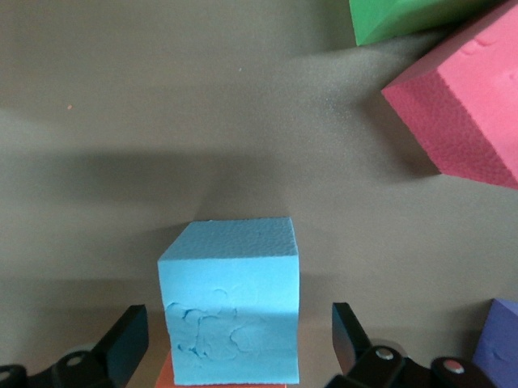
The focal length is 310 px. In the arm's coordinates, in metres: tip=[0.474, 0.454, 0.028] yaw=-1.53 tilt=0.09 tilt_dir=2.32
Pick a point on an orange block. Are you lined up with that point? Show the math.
Orange block: pixel (167, 373)
Going straight down, the gripper lands at: (240, 309)
Gap right in the image ≈ -0.042 m
Gap up in the image ≈ -0.041 m
Image right, in the arm's axes = (cos(yaw), sin(yaw)) = (cos(-1.53), sin(-1.53)) = (0.041, -0.999)
Image up, in the arm's axes = (-sin(yaw), cos(yaw)) = (0.999, 0.041)
Move = gap right × image right + gap up × image up = -0.042 × (0.041, -0.999) + (-0.041) × (0.999, 0.041) = (-0.043, 0.040) m
Goal = tip + move = (0.474, 0.454) + (-0.043, 0.040) = (0.431, 0.494) m
Length of the move = √((-0.043)² + 0.040²) = 0.059 m
Lined up (within 0.02 m)? 0.059 ≥ 0.02, so no
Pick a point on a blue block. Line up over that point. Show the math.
Blue block: pixel (231, 299)
Going straight down, the gripper lands at: (240, 309)
Gap right in the image ≈ 0.001 m
Gap up in the image ≈ 0.022 m
Image right, in the arm's axes = (cos(yaw), sin(yaw)) = (cos(-1.53), sin(-1.53)) = (0.041, -0.999)
Image up, in the arm's axes = (-sin(yaw), cos(yaw)) = (0.999, 0.041)
Move = gap right × image right + gap up × image up = 0.001 × (0.041, -0.999) + 0.022 × (0.999, 0.041) = (0.022, 0.000) m
Goal = tip + move = (0.474, 0.454) + (0.022, 0.000) = (0.496, 0.454) m
Length of the move = √(0.022² + 0.000²) = 0.022 m
Already lined up (within 0.02 m)? 0.022 ≥ 0.02, so no
